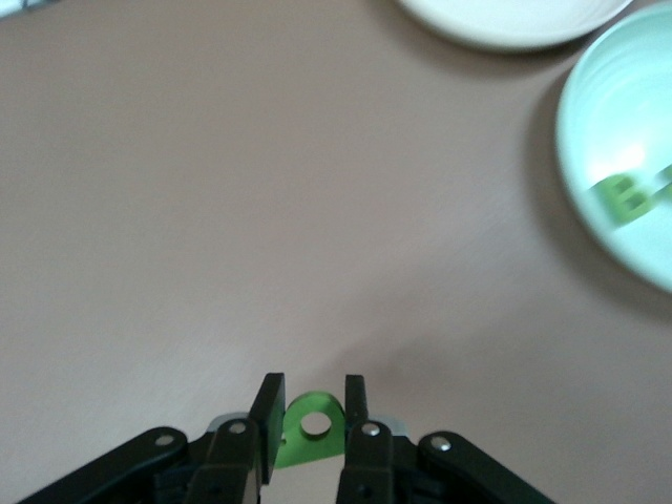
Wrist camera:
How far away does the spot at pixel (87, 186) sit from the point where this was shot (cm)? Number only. 27
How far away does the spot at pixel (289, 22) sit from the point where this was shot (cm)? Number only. 29
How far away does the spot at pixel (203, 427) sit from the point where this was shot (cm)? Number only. 24
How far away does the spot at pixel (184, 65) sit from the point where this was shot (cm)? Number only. 29
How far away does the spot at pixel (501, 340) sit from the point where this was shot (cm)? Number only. 25
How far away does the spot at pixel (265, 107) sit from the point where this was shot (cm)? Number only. 28
